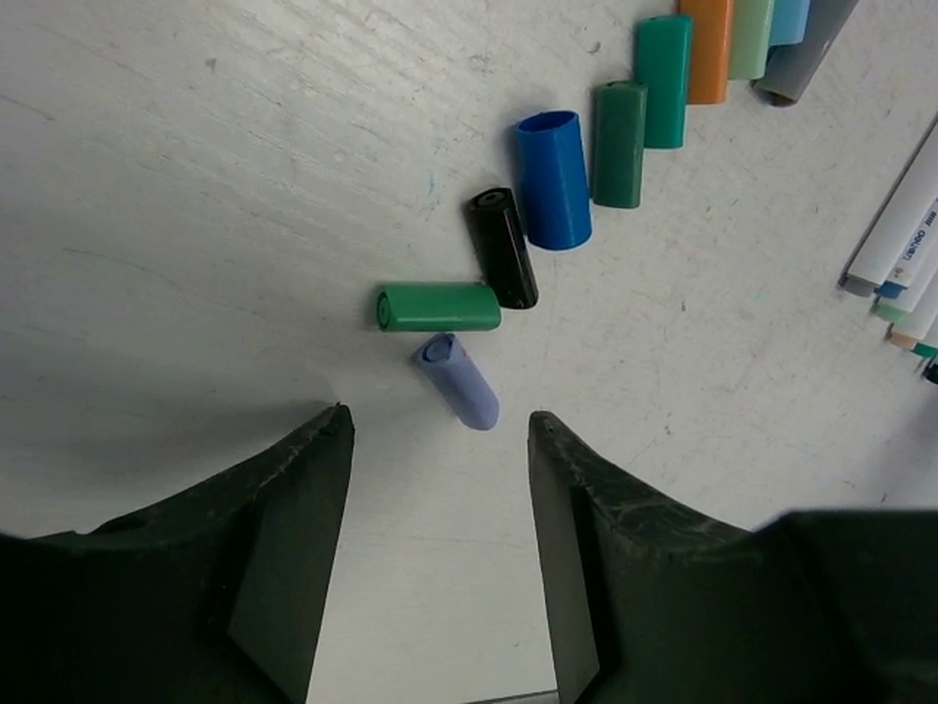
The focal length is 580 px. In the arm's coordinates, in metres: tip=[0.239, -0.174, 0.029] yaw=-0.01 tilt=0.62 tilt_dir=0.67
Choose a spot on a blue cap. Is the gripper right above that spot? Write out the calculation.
Blue cap: at (890, 289)
Spot straight below the gripper: (409, 390)
Gap right in the picture ~ 0.216 m
Gap up in the picture ~ -0.006 m, ignoring height (the point only appears above the landing spot because of the viewpoint)
Picture right, in the arm's axes = (cos(yaw), sin(yaw)) = (cos(-0.01), sin(-0.01)) = (1.000, -0.010)
Picture up, in the arm's axes = (-sin(yaw), cos(yaw)) = (0.010, 1.000)
Move = gap right * picture right + gap up * picture up = 0.216 * (1.000, -0.010) + (-0.006) * (0.010, 1.000) = (0.216, -0.008) m
Target = tip + move = (0.239, -0.174) + (0.216, -0.008) = (0.455, -0.182) m
Length of the move = sqrt(0.216**2 + (-0.008)**2) = 0.216 m
Lined up (within 0.02 m)? 0.216 >= 0.02, so no
